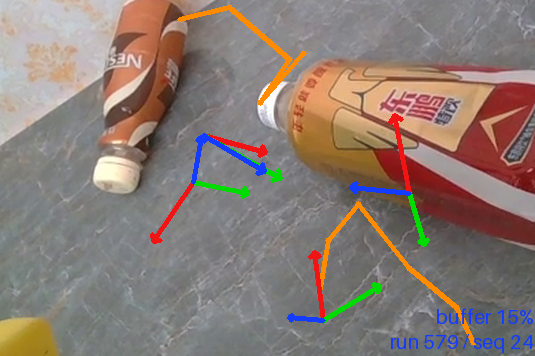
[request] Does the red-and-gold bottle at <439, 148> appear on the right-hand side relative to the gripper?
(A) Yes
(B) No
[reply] A
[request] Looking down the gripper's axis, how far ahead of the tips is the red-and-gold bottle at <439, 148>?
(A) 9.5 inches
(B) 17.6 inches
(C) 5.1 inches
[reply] C
